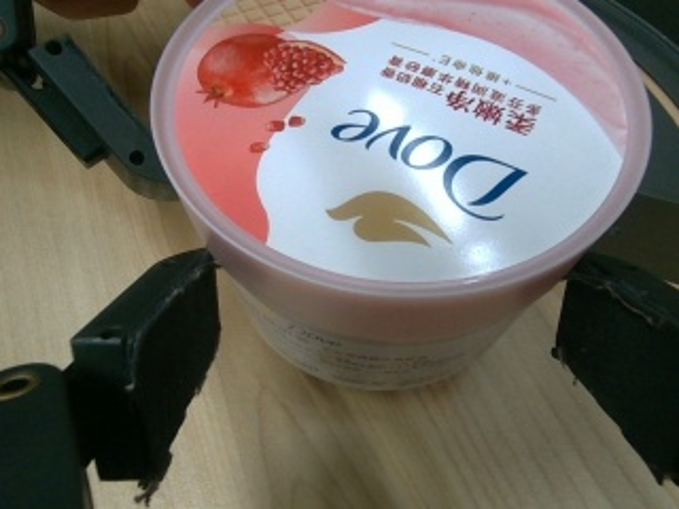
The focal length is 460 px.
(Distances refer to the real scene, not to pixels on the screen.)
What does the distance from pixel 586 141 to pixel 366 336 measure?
1.85 inches

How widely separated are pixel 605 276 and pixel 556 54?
40mm

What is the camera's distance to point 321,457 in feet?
0.468

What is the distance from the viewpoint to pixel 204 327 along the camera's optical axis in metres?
0.084

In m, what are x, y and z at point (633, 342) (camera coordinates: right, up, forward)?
(0.047, -0.014, 0.072)

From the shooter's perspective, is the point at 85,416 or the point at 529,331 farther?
the point at 529,331

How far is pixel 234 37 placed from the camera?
0.083 meters

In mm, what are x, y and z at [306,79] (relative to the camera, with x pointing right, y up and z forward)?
(-6, 30, 79)

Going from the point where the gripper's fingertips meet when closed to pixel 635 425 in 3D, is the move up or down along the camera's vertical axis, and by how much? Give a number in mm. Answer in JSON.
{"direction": "down", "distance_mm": 21}

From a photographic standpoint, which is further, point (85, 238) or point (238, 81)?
point (85, 238)

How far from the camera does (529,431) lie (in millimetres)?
148

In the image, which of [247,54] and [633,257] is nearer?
[247,54]

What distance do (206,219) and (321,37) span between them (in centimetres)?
4.1

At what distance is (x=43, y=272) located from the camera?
17.3 cm

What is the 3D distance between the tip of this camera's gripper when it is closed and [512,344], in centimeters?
7.6

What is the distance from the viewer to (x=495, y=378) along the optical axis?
15.6cm

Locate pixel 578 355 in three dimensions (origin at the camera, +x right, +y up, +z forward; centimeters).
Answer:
(4.5, -1.9, 8.7)

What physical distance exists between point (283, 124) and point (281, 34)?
2.0cm

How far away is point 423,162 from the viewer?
72 mm

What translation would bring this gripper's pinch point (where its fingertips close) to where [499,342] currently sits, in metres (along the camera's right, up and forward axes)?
(0.047, -0.025, 0.050)

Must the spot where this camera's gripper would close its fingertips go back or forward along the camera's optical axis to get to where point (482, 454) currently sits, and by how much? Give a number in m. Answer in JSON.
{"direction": "forward", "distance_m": 0.032}

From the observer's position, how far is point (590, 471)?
142 millimetres

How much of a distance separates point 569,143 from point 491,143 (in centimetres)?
1.2

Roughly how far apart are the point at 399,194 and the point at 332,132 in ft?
0.051

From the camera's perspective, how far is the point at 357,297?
0.209 ft
